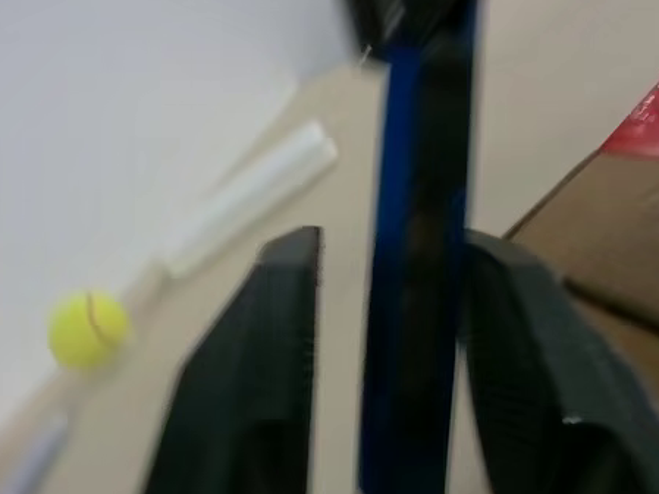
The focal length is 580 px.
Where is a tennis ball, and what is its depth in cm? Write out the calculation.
Pixel: (90, 326)
Edges: (56, 360), (114, 302)
Size in pixels = sqrt((114 - 56)^2 + (360 - 302)^2) = 82 px
Real size: about 6.5 cm
Depth = focal length * real size / size in pixels = 580 * 6.5 / 82 = 46.0 cm
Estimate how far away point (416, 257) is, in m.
0.089
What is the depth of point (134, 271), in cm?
64.2
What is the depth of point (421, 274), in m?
0.089
